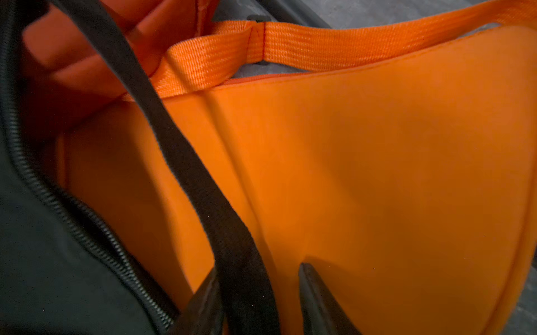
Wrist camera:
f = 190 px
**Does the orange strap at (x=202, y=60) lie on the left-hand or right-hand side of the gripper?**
left

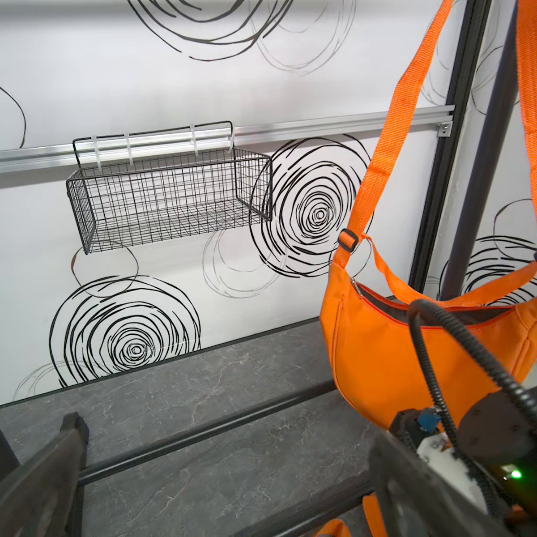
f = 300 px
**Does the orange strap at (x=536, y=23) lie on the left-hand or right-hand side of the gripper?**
right

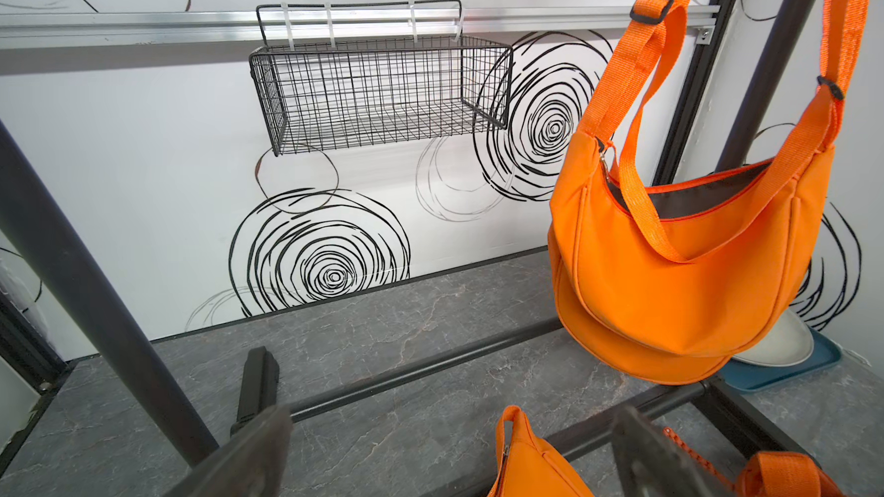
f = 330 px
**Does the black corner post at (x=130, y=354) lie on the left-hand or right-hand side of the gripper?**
left

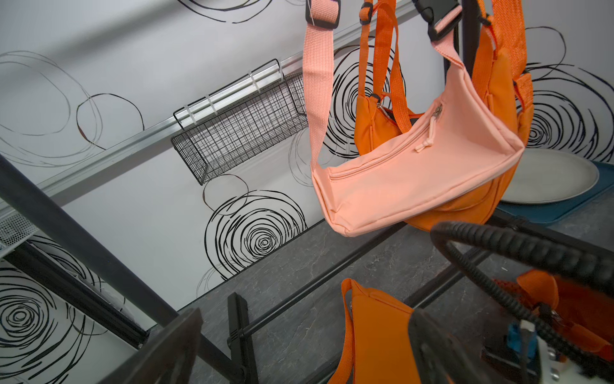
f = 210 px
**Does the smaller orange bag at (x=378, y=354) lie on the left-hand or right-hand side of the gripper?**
right

